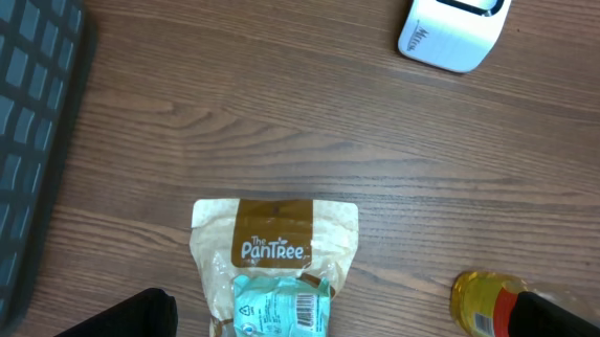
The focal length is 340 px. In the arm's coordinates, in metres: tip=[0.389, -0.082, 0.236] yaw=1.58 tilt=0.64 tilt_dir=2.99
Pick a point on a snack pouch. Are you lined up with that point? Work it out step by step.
Snack pouch: at (273, 247)
Where the gripper would land if lowered straight down: (307, 267)
Offset right in the image ≈ -0.029 m
Offset up in the image ≈ 0.017 m
Image right, in the arm's axes = (cos(yaw), sin(yaw)) = (cos(1.58), sin(1.58)) = (-0.009, 1.000)
Image up, in the arm's axes = (-sin(yaw), cos(yaw)) = (-1.000, -0.009)
Move = offset right · image right + offset up · image up = -0.029 · (-0.009, 1.000) + 0.017 · (-1.000, -0.009) = (-0.017, -0.029) m
New position = tip + move = (0.389, -0.082) + (-0.017, -0.029) = (0.372, -0.111) m
Length of the move = √((-0.017)² + (-0.029)²) = 0.034 m
Lined up (within 0.02 m)? 0.034 ≥ 0.02, so no
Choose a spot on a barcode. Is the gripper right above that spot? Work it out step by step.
Barcode: at (306, 301)
Where the gripper would land if lowered straight down: (307, 267)
Offset right in the image ≈ -0.001 m
Offset up in the image ≈ -0.026 m
Image right, in the arm's axes = (cos(yaw), sin(yaw)) = (cos(1.58), sin(1.58)) = (-0.009, 1.000)
Image up, in the arm's axes = (-sin(yaw), cos(yaw)) = (-1.000, -0.009)
Move = offset right · image right + offset up · image up = -0.001 · (-0.009, 1.000) + (-0.026) · (-1.000, -0.009) = (0.026, -0.001) m
New position = tip + move = (0.389, -0.082) + (0.026, -0.001) = (0.415, -0.083) m
Length of the move = √(0.026² + (-0.001)²) = 0.026 m
Lined up (within 0.02 m)? 0.026 ≥ 0.02, so no
